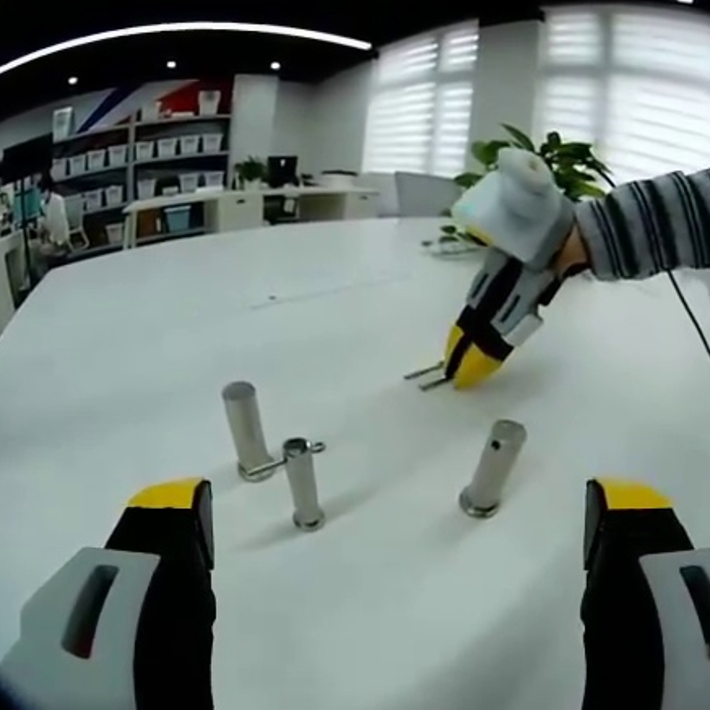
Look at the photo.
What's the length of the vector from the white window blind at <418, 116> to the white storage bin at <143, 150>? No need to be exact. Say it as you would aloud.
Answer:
one hundred forty-one inches
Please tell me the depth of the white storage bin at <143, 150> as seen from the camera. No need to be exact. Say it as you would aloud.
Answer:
one hundred twenty-six inches
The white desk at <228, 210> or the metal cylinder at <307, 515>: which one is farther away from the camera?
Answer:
the white desk
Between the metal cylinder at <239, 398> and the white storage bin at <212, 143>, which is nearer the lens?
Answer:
the metal cylinder
